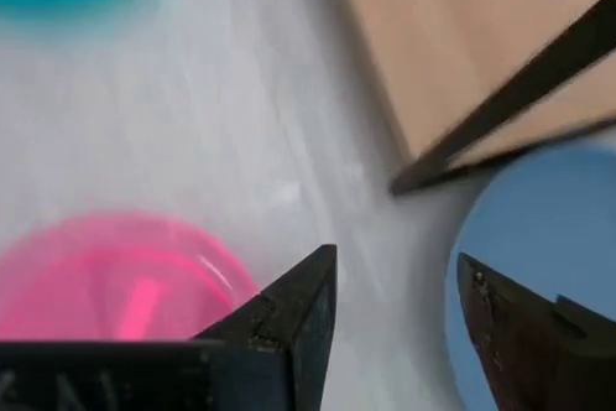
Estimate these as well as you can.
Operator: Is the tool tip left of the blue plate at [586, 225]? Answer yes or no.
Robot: Yes.
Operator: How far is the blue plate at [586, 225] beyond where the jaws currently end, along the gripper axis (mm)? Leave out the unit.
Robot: 137
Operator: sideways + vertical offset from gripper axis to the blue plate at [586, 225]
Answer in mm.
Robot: right 139 / down 56
